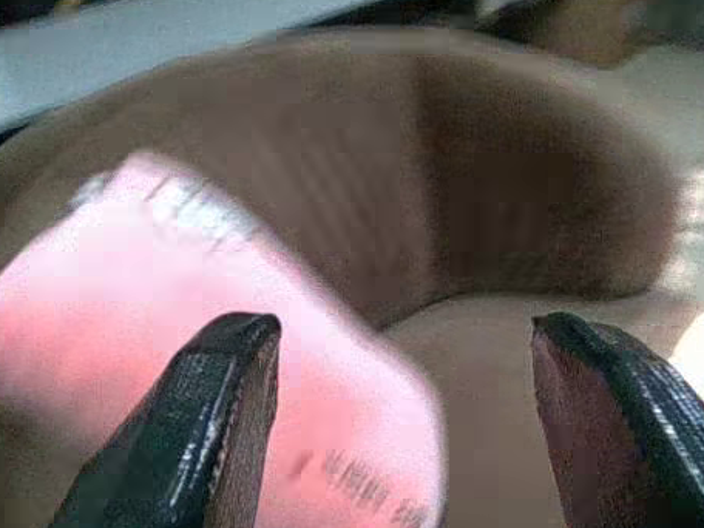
[INFO] the pillow at x=132, y=311 distance from viewpoint: 413 millimeters.
[INFO] distance camera to point x=624, y=386: 74 millimeters.
[INFO] estimated depth of point x=292, y=150: 730 millimeters.
[INFO] true distance point x=416, y=524 to the pillow at x=132, y=311: 272 millimeters.
[INFO] point x=297, y=484 observed depth: 438 millimeters.
[INFO] which farther point x=643, y=176 vs point x=612, y=412: Point x=643, y=176.
